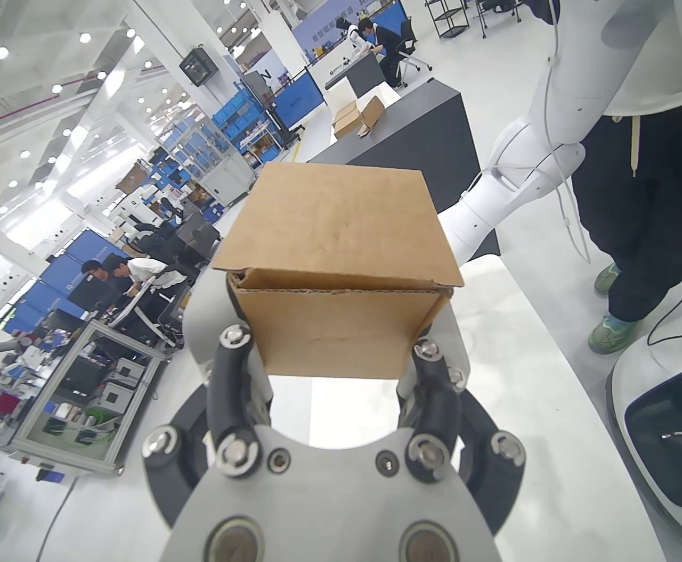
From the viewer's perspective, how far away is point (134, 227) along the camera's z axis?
12.191 feet

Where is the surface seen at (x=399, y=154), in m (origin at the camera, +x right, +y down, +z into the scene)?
(0.273, -0.527, 1.019)

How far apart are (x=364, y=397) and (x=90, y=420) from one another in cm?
306.0

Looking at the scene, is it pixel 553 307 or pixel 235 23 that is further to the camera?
pixel 235 23

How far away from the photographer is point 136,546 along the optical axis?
154.3cm

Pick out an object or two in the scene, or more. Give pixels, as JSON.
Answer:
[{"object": "carton", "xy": [337, 223]}]

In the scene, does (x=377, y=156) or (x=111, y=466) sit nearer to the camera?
(x=377, y=156)

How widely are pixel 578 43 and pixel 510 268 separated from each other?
130.7 cm

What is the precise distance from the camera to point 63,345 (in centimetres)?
236.0

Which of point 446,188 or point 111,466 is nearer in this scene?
point 446,188

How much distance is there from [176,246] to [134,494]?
131.73 inches

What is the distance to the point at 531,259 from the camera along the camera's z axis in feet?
4.212

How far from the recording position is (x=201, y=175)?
19.480ft

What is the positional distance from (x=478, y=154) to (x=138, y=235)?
4.531 meters

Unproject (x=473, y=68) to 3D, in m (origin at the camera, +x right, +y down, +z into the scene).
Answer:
(1.850, -2.839, 3.143)

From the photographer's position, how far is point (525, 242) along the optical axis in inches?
53.68

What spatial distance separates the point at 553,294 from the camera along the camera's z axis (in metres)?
1.134

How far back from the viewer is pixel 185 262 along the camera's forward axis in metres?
4.155
